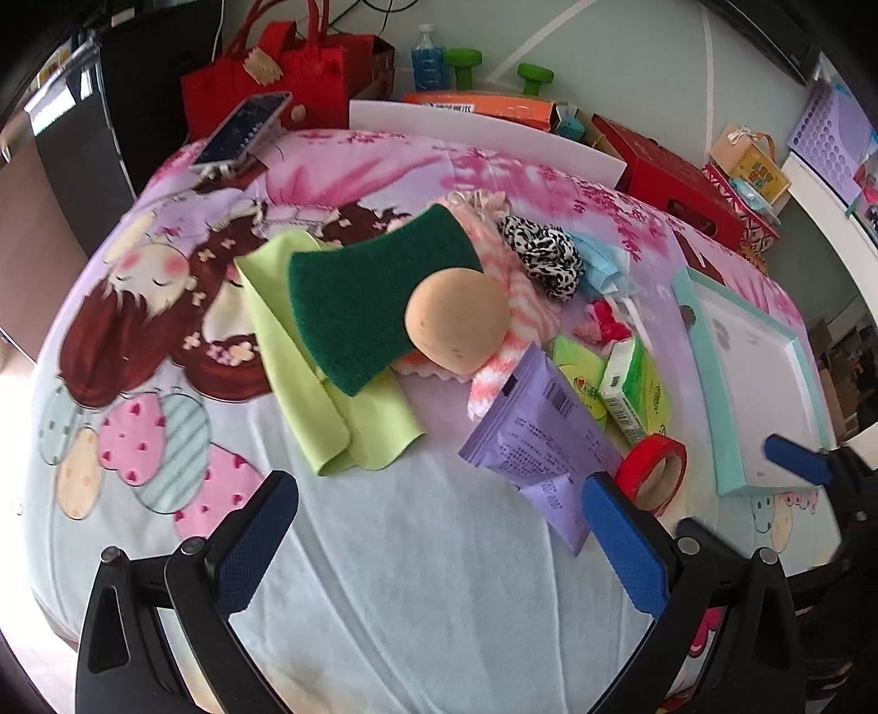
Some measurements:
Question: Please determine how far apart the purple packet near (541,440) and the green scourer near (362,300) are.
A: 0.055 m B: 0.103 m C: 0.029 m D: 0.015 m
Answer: B

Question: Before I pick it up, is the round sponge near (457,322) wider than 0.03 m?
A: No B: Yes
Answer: B

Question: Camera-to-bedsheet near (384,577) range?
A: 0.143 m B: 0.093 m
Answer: A

